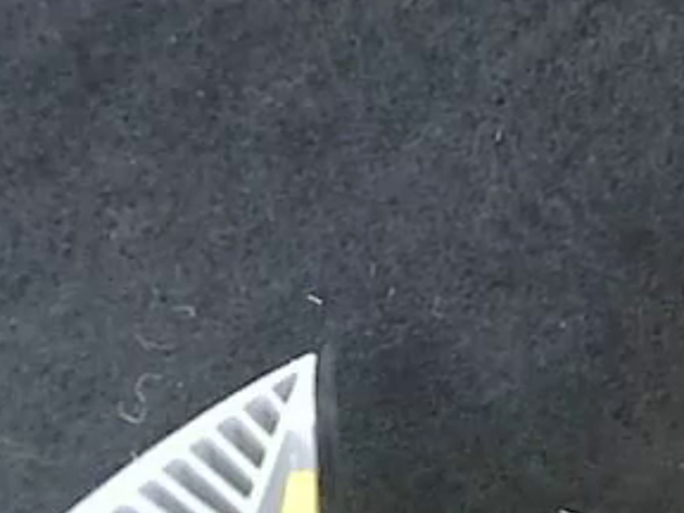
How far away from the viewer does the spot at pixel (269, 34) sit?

The camera is 14.6 centimetres from the spot at pixel (269, 34).

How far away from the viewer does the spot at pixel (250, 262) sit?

The camera is 14.7 centimetres from the spot at pixel (250, 262).

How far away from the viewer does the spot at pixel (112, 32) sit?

The camera is 14.3 centimetres from the spot at pixel (112, 32).

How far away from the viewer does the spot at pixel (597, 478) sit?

The camera is 15.7 centimetres from the spot at pixel (597, 478).

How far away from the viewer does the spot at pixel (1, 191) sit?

The camera is 14.1 centimetres from the spot at pixel (1, 191).

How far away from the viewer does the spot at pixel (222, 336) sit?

The camera is 14.7 centimetres from the spot at pixel (222, 336).

